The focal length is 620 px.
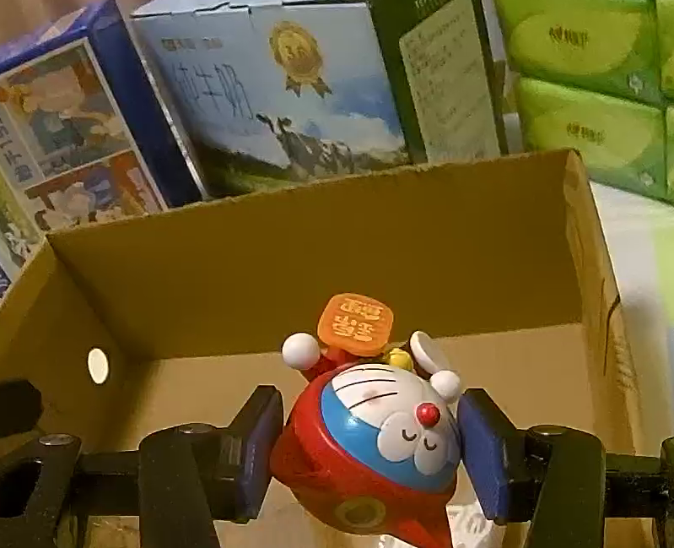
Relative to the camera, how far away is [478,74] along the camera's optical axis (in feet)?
1.443

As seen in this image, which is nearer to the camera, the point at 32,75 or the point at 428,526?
the point at 428,526

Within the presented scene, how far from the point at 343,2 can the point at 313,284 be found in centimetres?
17.0

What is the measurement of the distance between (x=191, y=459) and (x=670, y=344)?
1.083ft

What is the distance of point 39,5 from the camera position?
1438 millimetres

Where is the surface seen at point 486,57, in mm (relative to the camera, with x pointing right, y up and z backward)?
(111, 162, -445)

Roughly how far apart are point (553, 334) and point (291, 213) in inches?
6.92

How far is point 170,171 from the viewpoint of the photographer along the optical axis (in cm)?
52.6

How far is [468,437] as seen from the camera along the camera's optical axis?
132mm

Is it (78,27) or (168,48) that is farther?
(168,48)

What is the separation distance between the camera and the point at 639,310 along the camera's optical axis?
365 millimetres

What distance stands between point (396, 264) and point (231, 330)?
130mm

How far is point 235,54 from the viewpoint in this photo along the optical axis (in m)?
0.441

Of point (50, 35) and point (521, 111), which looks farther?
point (521, 111)

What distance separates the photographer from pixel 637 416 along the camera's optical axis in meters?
0.178

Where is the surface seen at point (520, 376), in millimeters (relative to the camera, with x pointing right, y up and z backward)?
(108, -61, -361)

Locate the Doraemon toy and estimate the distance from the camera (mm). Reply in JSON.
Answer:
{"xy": [372, 448], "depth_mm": 129}

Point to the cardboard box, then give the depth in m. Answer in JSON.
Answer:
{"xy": [288, 257], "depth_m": 0.367}

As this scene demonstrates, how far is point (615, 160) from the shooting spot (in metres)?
0.435
